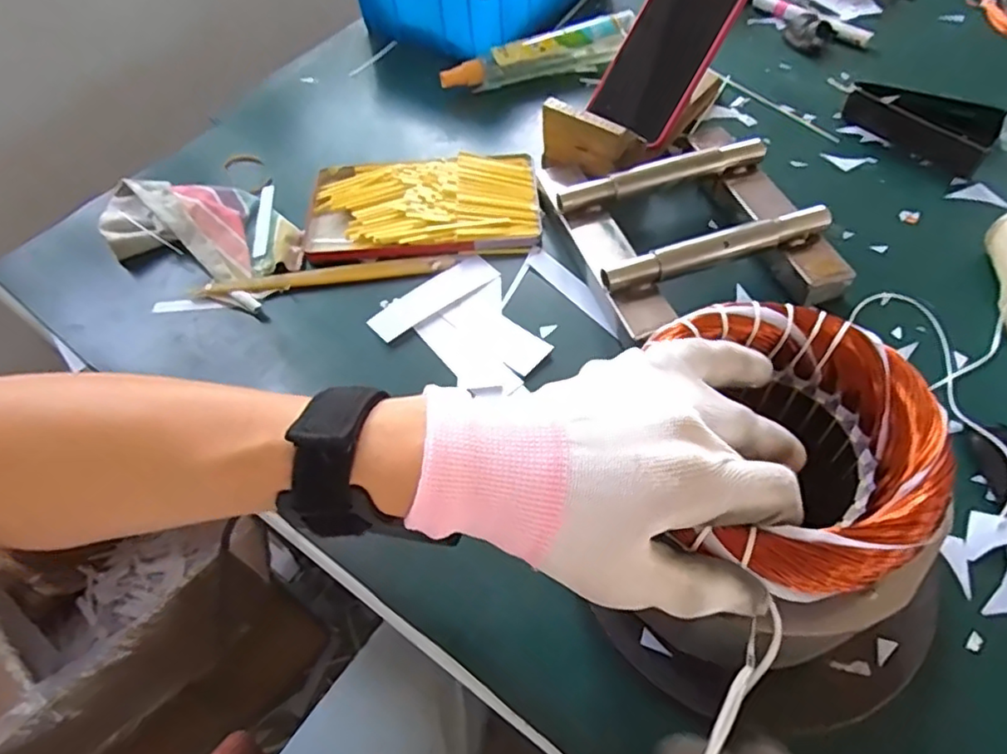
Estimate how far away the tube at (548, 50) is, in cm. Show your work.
Opposite edges: (440, 82), (630, 27)
Physical size ≈ 21.0 cm
Size in the image = √((630 − 440)² + (82 − 27)²) = 198 px
Focal length ≈ 630 px
Depth = focal length × physical size / size in the image = 630 × 21.0 / 198 = 66.8 cm
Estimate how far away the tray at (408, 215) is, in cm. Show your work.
Opposite edges: (308, 212), (539, 200)
Physical size ≈ 20.1 cm
Size in the image = √((539 − 308)² + (212 − 200)²) = 231 px
Depth = focal length × physical size / size in the image = 630 × 20.1 / 231 = 54.8 cm
